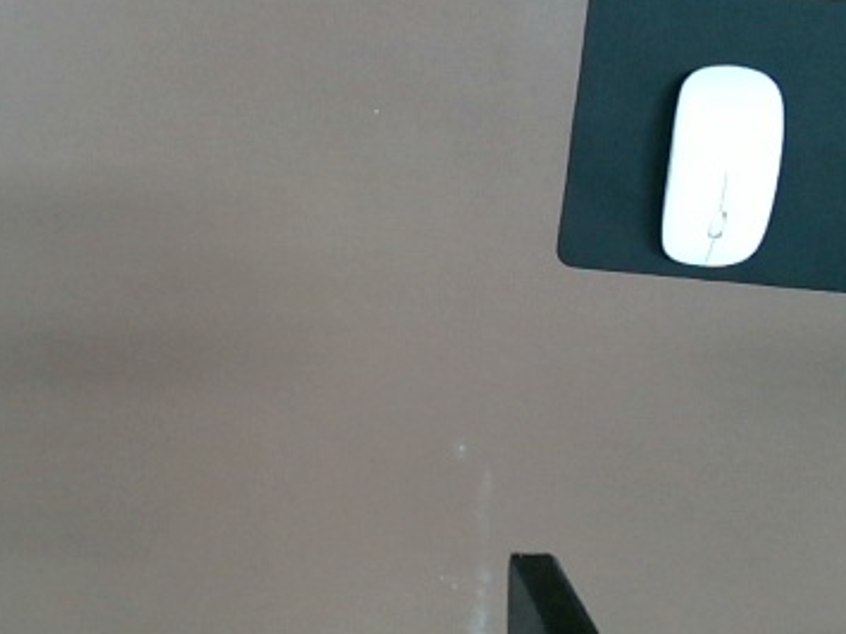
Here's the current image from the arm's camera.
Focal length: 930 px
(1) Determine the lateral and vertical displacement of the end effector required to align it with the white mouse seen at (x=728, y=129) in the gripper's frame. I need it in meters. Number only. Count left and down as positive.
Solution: [-0.241, -0.084]
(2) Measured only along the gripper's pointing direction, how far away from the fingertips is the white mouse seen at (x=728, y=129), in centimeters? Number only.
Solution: 34.1
